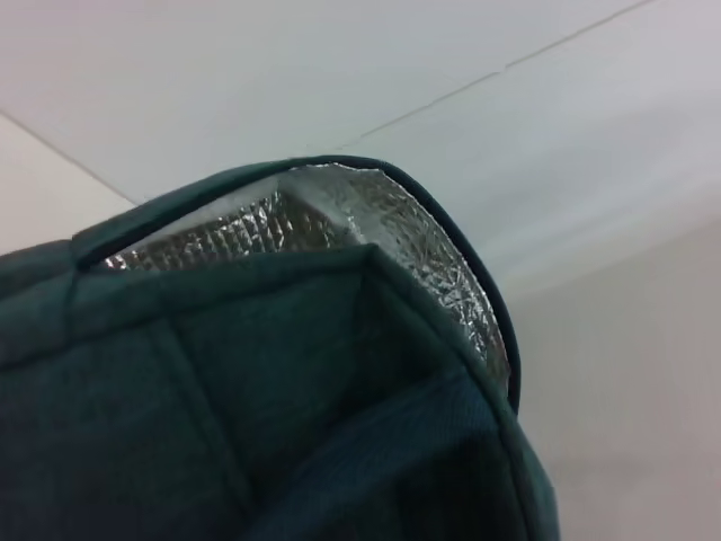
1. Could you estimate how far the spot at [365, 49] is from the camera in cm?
49.0 cm
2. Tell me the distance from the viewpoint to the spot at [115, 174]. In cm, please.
52.2 cm
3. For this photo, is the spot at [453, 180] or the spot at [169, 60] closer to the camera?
the spot at [169, 60]
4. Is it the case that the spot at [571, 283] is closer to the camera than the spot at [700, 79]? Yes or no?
no
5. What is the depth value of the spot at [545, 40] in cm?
56.0 cm
